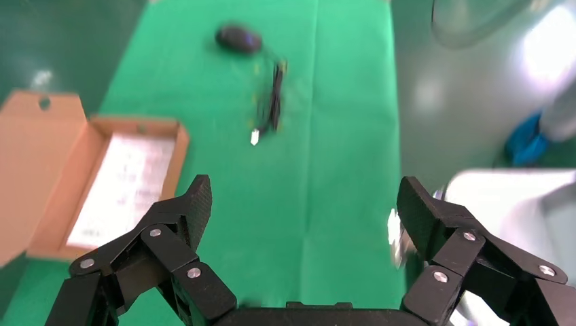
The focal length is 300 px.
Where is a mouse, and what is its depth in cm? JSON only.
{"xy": [238, 38], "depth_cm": 58.8}
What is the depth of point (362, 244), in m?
0.435
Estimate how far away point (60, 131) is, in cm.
49.2
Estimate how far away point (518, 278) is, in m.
0.093
